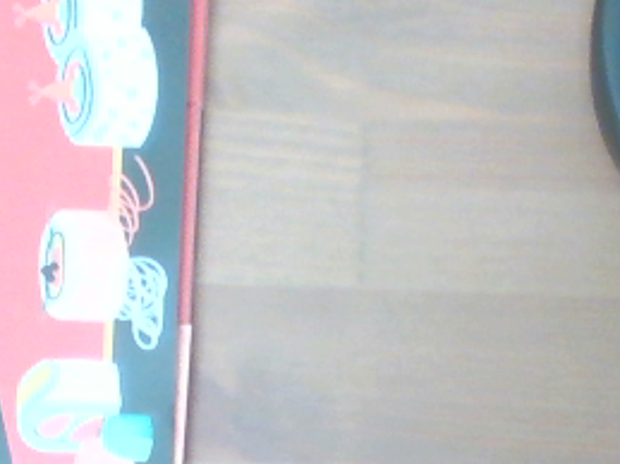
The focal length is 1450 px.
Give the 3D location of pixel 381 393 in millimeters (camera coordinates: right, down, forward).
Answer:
(19, 43, 385)

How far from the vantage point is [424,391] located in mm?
385

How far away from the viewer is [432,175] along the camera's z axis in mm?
391

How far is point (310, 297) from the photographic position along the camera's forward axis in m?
0.389

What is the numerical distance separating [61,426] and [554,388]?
131mm

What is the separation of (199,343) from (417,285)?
6.0 centimetres

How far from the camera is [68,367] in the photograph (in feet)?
1.252

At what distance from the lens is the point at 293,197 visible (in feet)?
1.285

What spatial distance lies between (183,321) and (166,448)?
34 mm

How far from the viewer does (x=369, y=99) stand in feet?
1.291

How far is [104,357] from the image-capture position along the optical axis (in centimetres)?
38.1

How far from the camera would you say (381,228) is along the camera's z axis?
0.390 m

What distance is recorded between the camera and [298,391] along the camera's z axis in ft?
1.266

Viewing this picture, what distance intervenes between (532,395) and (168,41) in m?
0.135

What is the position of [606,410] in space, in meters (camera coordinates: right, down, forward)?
(0.079, 0.047, 0.382)

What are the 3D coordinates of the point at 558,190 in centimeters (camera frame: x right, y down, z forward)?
(6.7, -1.1, 38.9)

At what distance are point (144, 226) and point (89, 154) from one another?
0.079 feet

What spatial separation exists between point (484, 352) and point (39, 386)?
0.118 metres
